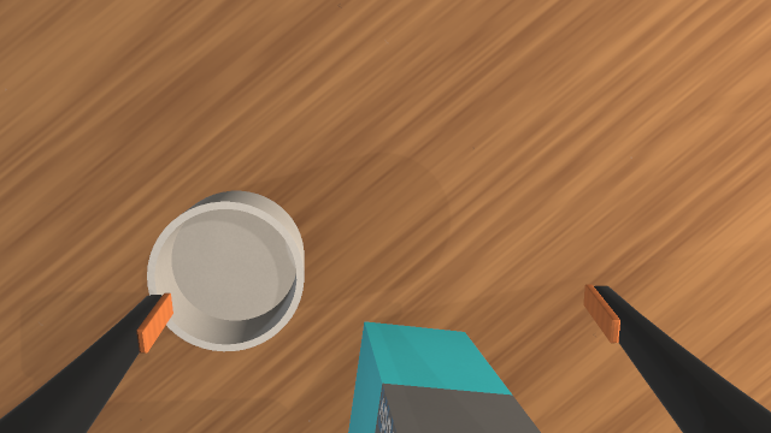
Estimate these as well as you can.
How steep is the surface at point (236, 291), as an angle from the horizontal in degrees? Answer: 0 degrees
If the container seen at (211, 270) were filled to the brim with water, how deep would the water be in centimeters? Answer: 2.5 cm
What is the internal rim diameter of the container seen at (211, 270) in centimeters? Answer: 4.3 cm
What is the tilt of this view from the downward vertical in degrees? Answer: 11 degrees
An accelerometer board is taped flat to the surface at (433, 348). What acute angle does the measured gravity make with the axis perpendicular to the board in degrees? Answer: 90 degrees
